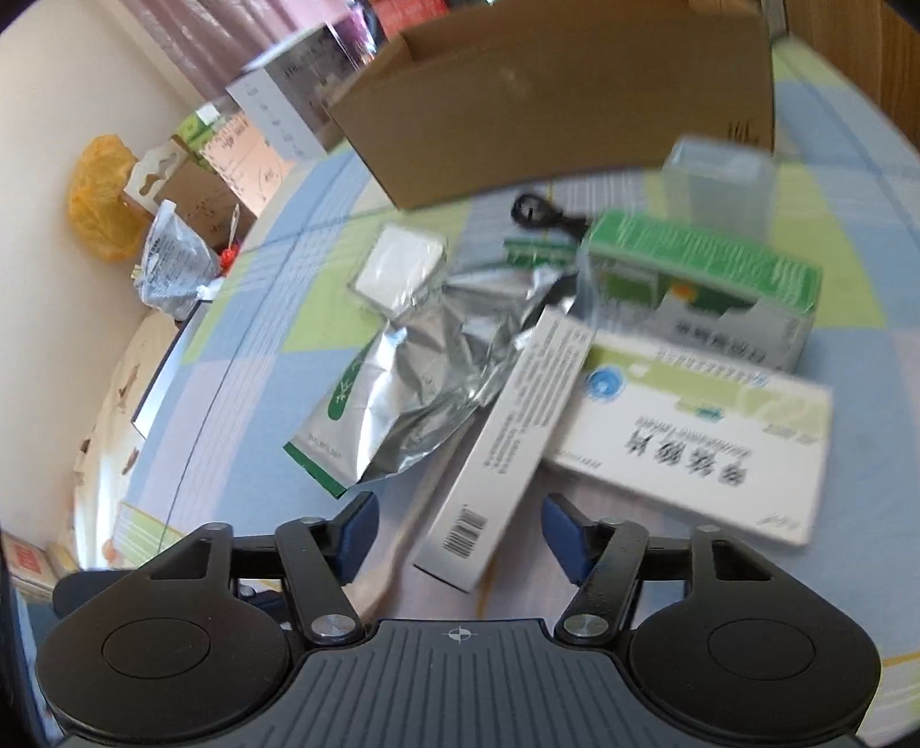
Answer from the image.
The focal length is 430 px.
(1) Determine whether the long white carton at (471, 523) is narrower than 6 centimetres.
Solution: yep
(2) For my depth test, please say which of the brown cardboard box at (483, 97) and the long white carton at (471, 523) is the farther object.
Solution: It would be the brown cardboard box.
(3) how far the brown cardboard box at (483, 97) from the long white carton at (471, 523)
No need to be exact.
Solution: Roughly 28 centimetres in a straight line.
